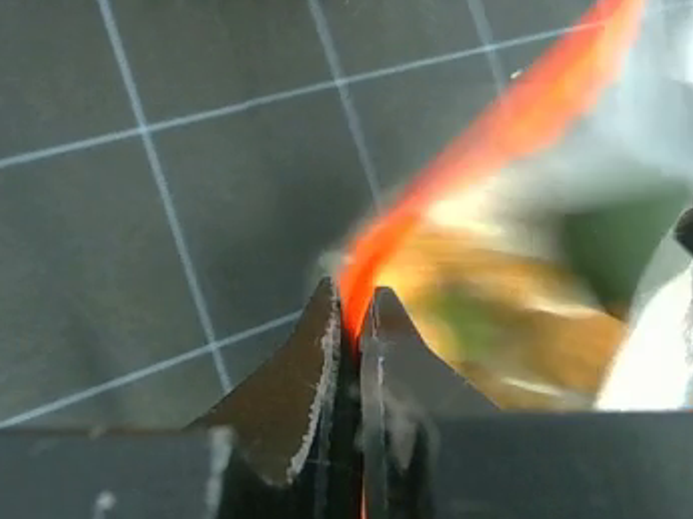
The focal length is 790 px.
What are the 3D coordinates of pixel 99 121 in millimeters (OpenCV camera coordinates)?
(-115, -65, 366)

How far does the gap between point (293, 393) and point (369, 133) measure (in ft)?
1.12

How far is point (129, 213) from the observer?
36.8cm

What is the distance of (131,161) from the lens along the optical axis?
1.215 ft

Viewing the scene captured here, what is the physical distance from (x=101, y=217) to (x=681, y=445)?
1.159ft

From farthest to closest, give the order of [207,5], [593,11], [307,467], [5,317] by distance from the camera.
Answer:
[593,11] → [207,5] → [5,317] → [307,467]

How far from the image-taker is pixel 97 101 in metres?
0.37

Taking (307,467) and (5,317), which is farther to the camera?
(5,317)

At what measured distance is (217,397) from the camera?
376 mm

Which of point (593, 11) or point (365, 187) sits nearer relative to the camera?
point (365, 187)

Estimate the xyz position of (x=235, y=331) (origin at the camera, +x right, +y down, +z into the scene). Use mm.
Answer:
(-53, 34, 383)

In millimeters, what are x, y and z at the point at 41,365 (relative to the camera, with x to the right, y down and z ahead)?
(-131, 45, 346)

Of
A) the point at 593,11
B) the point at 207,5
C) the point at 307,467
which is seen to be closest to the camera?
the point at 307,467

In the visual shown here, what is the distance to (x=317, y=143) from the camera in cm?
41.0

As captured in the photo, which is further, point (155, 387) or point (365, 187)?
point (365, 187)

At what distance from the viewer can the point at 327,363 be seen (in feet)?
0.34

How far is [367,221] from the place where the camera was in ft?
1.37

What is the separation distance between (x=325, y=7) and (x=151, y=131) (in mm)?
120

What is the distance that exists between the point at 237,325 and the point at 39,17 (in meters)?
0.17

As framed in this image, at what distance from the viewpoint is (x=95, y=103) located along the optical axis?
36.6 cm

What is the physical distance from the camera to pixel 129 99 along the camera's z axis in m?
0.37

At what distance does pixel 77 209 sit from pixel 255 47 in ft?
0.40

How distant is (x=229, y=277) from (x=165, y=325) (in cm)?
3.8
